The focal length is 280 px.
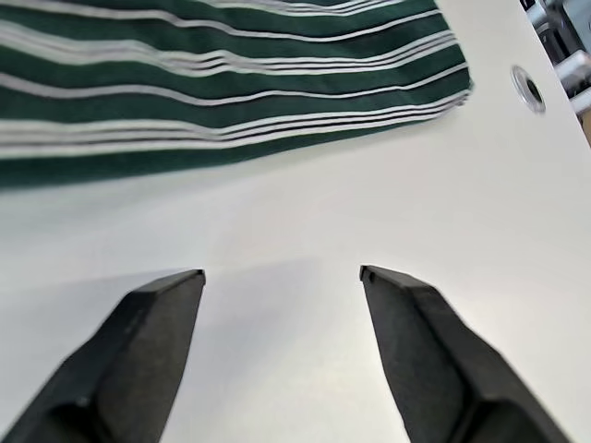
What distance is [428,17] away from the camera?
0.210 metres

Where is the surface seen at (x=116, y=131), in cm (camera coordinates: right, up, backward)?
(-7.2, 4.4, -11.4)

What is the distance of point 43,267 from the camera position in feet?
0.332

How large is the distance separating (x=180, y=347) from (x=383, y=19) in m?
0.241

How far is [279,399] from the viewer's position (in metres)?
0.114

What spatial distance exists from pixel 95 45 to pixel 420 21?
0.215 metres

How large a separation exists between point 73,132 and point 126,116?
20 mm

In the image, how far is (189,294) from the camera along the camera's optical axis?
90 mm

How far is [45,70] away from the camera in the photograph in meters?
0.108

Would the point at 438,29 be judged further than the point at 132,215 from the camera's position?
Yes

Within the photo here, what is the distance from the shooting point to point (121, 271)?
0.108 m

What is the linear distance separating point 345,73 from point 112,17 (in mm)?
127

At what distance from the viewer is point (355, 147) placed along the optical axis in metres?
0.173

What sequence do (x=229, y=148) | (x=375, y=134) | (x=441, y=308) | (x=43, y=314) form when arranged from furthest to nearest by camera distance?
1. (x=375, y=134)
2. (x=229, y=148)
3. (x=43, y=314)
4. (x=441, y=308)

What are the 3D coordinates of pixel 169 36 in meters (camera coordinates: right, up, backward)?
(-0.056, 0.092, -0.127)

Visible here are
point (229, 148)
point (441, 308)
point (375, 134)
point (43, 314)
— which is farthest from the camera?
point (375, 134)

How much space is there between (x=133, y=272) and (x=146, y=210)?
0.085 ft

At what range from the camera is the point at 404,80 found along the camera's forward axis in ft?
0.659

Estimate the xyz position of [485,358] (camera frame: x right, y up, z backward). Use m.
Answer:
(0.039, -0.024, -0.056)

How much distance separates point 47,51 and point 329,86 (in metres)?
0.135

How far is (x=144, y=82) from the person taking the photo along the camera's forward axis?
4.69 inches

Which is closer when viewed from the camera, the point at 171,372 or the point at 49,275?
the point at 171,372

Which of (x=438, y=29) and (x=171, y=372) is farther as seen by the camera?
(x=438, y=29)
